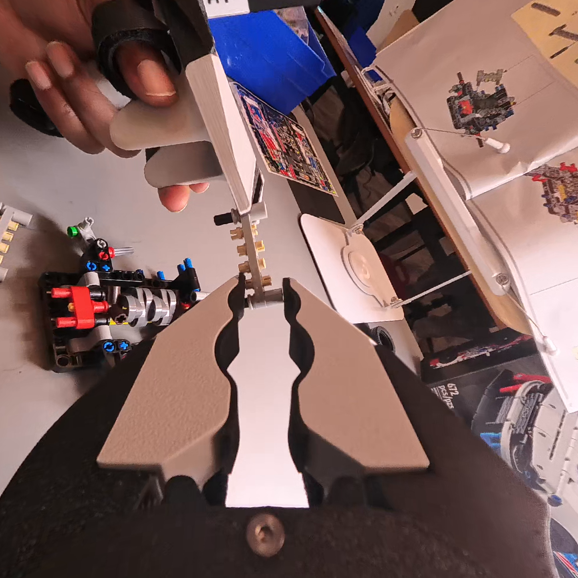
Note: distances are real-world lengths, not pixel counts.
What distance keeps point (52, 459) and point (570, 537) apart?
528 mm

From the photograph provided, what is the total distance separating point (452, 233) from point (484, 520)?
387 millimetres

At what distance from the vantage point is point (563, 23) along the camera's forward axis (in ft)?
1.24

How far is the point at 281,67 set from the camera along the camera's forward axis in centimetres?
50.9

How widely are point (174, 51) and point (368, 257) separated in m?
0.46

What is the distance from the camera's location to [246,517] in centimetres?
4.9

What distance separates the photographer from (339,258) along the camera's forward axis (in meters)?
0.48

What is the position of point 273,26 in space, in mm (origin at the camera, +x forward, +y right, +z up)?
(449, -23, 343)

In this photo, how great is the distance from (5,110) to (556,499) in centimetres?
63.1

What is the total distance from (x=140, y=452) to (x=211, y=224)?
269mm

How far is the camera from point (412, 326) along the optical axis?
228.6cm

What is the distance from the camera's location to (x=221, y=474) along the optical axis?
0.643ft

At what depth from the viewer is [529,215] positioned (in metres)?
0.35

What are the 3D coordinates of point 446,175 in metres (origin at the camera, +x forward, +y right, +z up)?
(0.378, 0.172, 0.122)

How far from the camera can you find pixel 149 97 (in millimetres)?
140

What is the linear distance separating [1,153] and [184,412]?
226 millimetres

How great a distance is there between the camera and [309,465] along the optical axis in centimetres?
7.4

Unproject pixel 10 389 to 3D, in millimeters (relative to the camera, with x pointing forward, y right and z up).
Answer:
(141, -132, -49)
